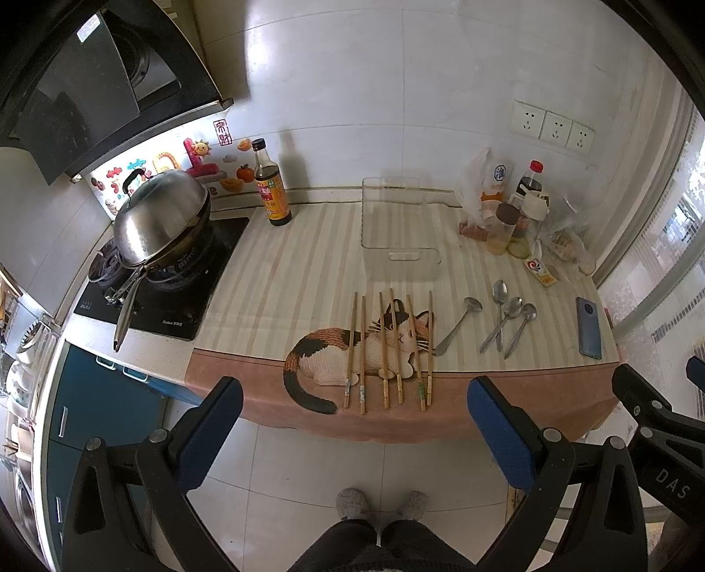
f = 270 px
The z-distance from the camera to pixel (247, 115) is 50.9 centimetres.
Of pixel (216, 150) and pixel (347, 362), the shallower in depth is pixel (347, 362).
The scene depth at pixel (127, 354) is 47.5 centimetres.
Pixel (386, 277) is at a depth of 54.4 centimetres.
